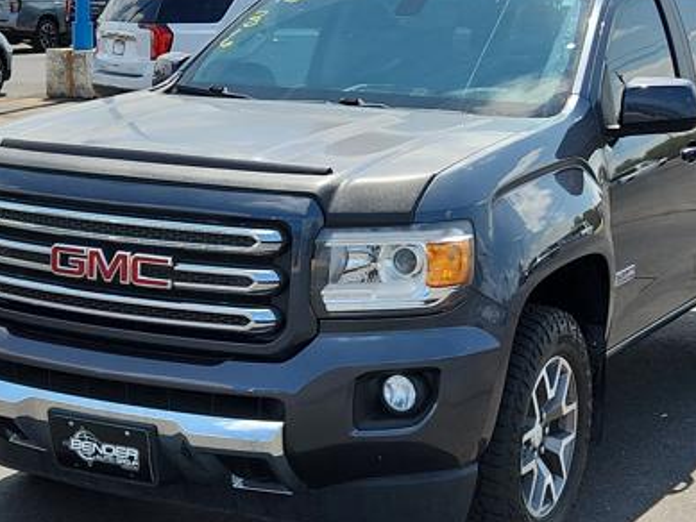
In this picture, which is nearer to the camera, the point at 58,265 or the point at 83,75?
the point at 58,265

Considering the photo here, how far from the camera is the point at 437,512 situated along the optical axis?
4.33 meters

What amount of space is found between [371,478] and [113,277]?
92 cm

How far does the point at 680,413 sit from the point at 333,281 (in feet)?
9.93

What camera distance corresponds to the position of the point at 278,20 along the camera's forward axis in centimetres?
616

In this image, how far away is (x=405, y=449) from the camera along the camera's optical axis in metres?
4.22

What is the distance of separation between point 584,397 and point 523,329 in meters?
0.52

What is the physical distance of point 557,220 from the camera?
4.77m

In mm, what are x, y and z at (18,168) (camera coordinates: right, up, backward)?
(-972, 272, -4569)

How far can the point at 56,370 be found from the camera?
4407 millimetres

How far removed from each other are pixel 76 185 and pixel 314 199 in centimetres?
73

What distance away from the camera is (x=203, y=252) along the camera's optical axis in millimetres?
4244

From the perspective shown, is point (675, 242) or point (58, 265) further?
point (675, 242)

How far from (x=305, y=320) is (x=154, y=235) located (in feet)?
1.62

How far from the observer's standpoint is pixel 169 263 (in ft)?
14.0

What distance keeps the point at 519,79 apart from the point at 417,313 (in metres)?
1.46

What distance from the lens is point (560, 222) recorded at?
4.79m

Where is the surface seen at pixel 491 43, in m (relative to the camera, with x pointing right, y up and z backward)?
(0.52, 0.78, -5.57)

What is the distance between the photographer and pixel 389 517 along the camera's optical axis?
4296 millimetres

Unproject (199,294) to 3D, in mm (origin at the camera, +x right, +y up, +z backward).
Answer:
(-410, -91, -4263)

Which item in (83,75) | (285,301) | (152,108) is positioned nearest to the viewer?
(285,301)

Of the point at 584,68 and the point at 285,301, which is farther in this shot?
the point at 584,68

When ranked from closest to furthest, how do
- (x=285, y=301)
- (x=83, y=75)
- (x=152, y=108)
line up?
(x=285, y=301)
(x=152, y=108)
(x=83, y=75)
